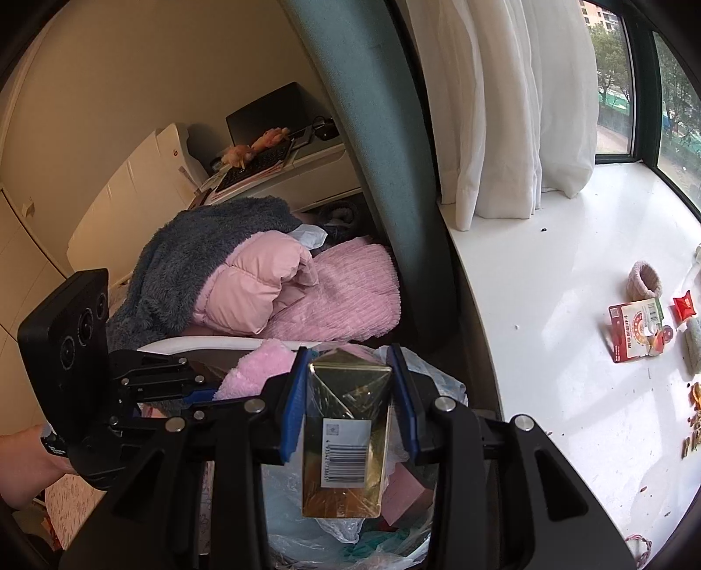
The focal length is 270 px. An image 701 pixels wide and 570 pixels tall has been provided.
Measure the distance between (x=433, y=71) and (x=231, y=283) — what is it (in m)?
0.46

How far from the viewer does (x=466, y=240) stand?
44.9cm

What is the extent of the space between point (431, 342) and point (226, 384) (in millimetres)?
836

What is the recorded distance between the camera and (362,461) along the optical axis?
0.09 metres

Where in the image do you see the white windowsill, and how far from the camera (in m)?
(548, 272), 0.343 m

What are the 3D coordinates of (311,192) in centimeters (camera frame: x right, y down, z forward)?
(-9.8, -26.4, 69.1)

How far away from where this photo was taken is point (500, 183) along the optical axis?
390 millimetres

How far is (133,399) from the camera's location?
137 millimetres

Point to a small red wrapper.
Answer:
(685, 305)

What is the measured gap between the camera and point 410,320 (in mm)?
808

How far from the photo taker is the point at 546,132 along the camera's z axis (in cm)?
32.8

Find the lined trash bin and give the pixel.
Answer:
(408, 522)

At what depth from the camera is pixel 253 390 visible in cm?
15.3

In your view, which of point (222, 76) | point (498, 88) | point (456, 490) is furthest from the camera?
point (222, 76)

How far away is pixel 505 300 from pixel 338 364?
344 millimetres

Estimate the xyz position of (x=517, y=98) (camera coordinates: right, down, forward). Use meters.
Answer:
(0.238, -0.268, 0.245)

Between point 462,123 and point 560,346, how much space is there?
0.38m

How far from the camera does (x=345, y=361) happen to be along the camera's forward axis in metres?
0.10

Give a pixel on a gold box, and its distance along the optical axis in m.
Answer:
(346, 443), 0.094 m

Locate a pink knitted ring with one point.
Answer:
(646, 281)

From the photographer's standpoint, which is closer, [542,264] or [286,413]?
[286,413]

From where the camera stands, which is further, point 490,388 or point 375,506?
point 490,388
